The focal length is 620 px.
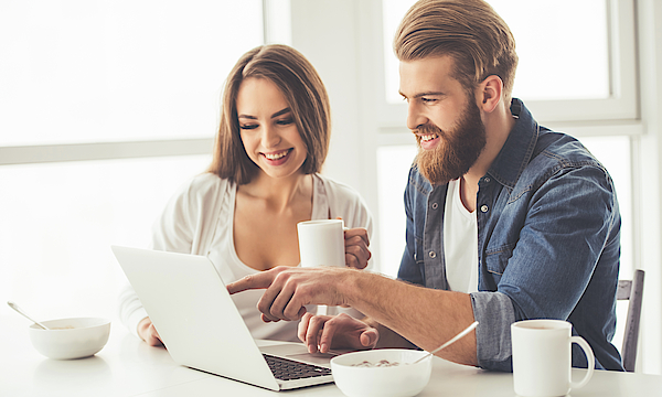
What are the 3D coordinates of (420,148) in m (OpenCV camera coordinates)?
(0.23, -0.13, 1.57)

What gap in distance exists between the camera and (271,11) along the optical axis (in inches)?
103

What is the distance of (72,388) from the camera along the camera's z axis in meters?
1.11

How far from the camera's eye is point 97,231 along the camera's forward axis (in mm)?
2361

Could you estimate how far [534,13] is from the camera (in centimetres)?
296

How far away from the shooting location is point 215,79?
259 centimetres

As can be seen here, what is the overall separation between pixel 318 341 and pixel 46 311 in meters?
1.40

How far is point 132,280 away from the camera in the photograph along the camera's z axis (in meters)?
1.19

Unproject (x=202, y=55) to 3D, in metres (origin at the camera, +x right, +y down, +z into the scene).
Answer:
(-0.53, -0.59, 2.56)

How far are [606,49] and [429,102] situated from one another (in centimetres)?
201

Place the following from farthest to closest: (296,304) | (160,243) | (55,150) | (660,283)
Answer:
(660,283) > (55,150) > (160,243) > (296,304)

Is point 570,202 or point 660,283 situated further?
point 660,283

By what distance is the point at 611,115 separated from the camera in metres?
3.01

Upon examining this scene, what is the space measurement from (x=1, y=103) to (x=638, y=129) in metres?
2.74

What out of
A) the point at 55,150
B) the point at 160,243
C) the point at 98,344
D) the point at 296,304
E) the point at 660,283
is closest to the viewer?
the point at 296,304

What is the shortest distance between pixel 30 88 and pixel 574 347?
6.40 feet

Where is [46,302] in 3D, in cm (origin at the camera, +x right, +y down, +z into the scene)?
(-104, 38, 228)

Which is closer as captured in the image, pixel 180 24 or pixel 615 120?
pixel 180 24

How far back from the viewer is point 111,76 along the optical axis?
7.77 ft

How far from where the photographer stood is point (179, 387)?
108cm

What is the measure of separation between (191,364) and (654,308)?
8.20 ft

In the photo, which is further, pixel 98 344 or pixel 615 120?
pixel 615 120

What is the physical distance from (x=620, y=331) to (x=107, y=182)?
255 centimetres
